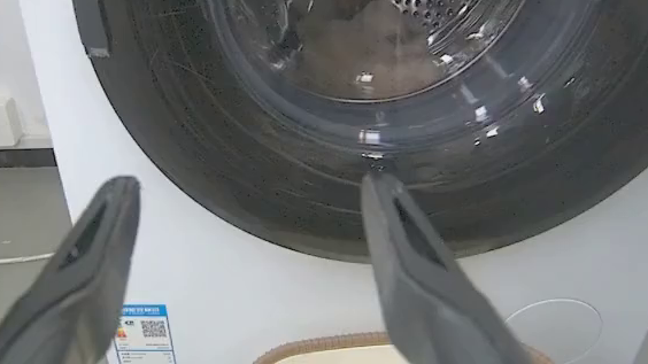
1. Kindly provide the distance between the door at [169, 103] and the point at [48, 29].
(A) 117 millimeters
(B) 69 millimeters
A
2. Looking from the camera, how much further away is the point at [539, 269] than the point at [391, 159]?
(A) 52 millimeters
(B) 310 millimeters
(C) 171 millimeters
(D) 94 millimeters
D
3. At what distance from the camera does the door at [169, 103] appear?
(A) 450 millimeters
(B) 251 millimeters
A
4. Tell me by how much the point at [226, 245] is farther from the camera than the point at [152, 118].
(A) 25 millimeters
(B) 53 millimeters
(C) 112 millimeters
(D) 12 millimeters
C
